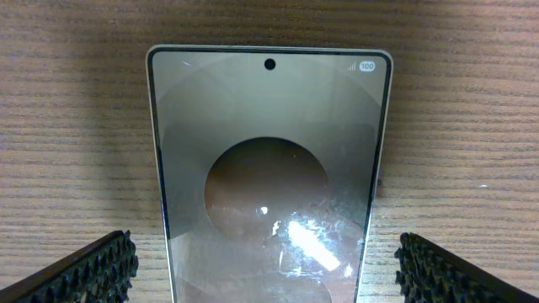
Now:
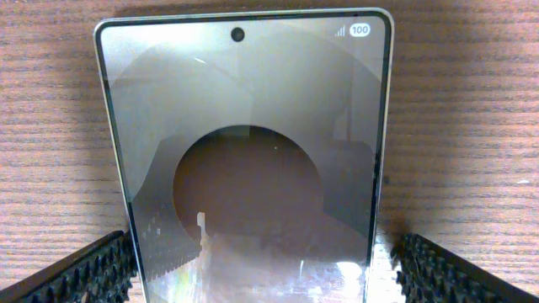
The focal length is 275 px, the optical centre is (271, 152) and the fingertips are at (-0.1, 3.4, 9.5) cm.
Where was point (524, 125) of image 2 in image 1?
[485, 142]
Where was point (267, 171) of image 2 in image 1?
[285, 175]
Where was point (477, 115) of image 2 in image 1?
[450, 133]
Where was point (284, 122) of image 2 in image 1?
[302, 136]
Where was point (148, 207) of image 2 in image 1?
[181, 203]
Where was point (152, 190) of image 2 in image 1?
[186, 189]
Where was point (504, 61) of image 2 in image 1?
[473, 92]
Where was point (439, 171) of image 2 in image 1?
[420, 176]
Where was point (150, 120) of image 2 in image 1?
[188, 130]
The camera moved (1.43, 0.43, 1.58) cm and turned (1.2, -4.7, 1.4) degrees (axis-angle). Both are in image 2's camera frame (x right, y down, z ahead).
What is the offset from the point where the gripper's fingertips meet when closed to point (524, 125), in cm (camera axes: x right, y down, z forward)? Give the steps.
Same point in image 1: (485, 142)
Lens distortion: small
With the camera's turn undone = (485, 142) rotated by (-1.2, 4.7, -1.4) degrees = (523, 141)
Parallax in y = 141 - 125 = 16 px
Pixels from centre = 141 - 152 = -11 px
Depth = (focal length * move down - pixels from centre * move ahead) / parallax = (275 * 0.43 - (-11) * 1.58) / 16 = (118.25 - (-17.38)) / 16 = 135.63 / 16 = 8.5 cm
Right of the camera = (x - centre x) * depth / focal length = (524 - 271) * 8.5 / 275 = 7.8 cm
Down from the camera = (y - centre y) * depth / focal length = (125 - 152) * 8.5 / 275 = -0.8 cm
Offset = (right, down, depth) - fingertips = (7.8, -0.8, 8.5) - (-0.1, 3.4, 9.5) = (7.9, -4.2, -1.0) cm
Between the fingers? no
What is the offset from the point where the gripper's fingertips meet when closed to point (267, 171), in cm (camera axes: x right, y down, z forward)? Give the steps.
Same point in image 1: (285, 175)
Lens distortion: small
With the camera's turn undone = (285, 175) rotated by (-1.2, 4.7, -1.4) degrees = (308, 180)
Parallax in x = 308 - 267 = 41 px
Pixels from centre = 308 - 271 = 37 px
Depth = (focal length * move right - pixels from centre * move ahead) / parallax = (275 * 1.43 - 37 * 1.58) / 41 = (393.25 - 58.46) / 41 = 334.79 / 41 = 8.2 cm
Right of the camera = (x - centre x) * depth / focal length = (267 - 271) * 8.2 / 275 = -0.1 cm
Down from the camera = (y - centre y) * depth / focal length = (171 - 152) * 8.2 / 275 = 0.6 cm
Offset = (right, down, depth) - fingertips = (-0.1, 0.6, 8.2) - (-0.1, 3.4, 9.5) = (0.0, -2.8, -1.3) cm
Between the fingers? no
